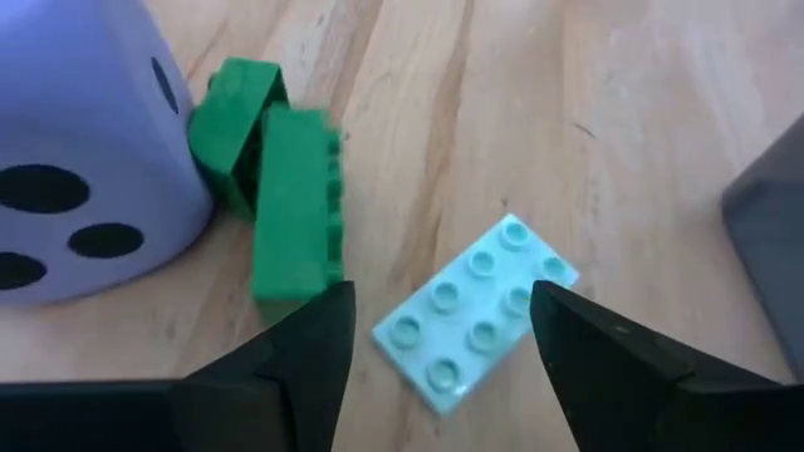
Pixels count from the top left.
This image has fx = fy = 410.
Up-down offset from the TCP line to the purple die at (107, 202), per the wrist camera? Report lengths in centimeters. Use a full sentence.
In gripper coordinates, the vertical delta from the gripper's pointing axis to the purple die at (107, 202) is 2.6 centimetres up.
Does the ray from the fingers go within 5 centimetres of the blue block at (445, 337)?
yes
How far to the side of the end effector does the purple die at (107, 202) lie? Report lengths in centimeters. Use a full sentence.
For the fingers to line up with the purple die at (107, 202), the hand should shift 8.5 centimetres to the left.
I want to know how far the blue block at (445, 337) is from the camera. Report lengths in centimeters. Use a full sentence.
The blue block at (445, 337) is at a depth of 12.6 centimetres.
